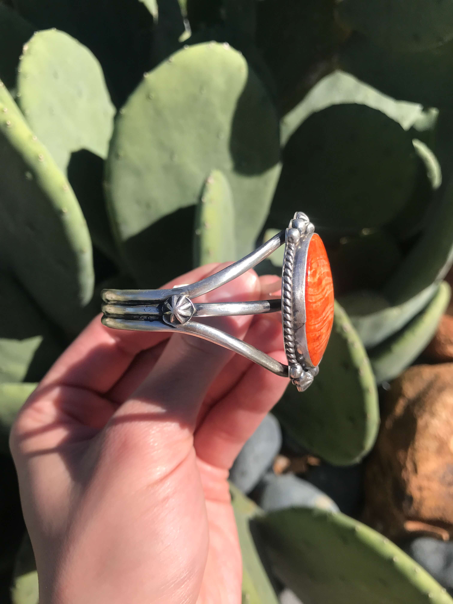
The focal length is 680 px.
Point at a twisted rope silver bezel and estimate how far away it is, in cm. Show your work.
Pixel: (287, 302)
Edges: (287, 241), (290, 364)
Span in pixels = √((290 - 287)² + (364 - 241)²) = 123 px
True span ≈ 3.5 cm
Depth = focal length · true span / span in pixels = 680 · 3.5 / 123 = 19.3 cm
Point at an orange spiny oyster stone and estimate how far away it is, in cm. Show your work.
Pixel: (318, 299)
Edges: (317, 363), (318, 235)
Span in pixels = √((318 - 317)² + (363 - 235)²) = 128 px
True span ≈ 3.8 cm
Depth = focal length · true span / span in pixels = 680 · 3.8 / 128 = 20.2 cm
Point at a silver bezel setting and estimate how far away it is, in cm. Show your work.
Pixel: (296, 301)
Edges: (296, 212), (299, 391)
Span in pixels = √((299 - 296)² + (391 - 212)²) = 179 px
True span ≈ 5.2 cm
Depth = focal length · true span / span in pixels = 680 · 5.2 / 179 = 19.8 cm
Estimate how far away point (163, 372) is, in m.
0.209
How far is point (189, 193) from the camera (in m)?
0.279
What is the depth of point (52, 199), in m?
0.233
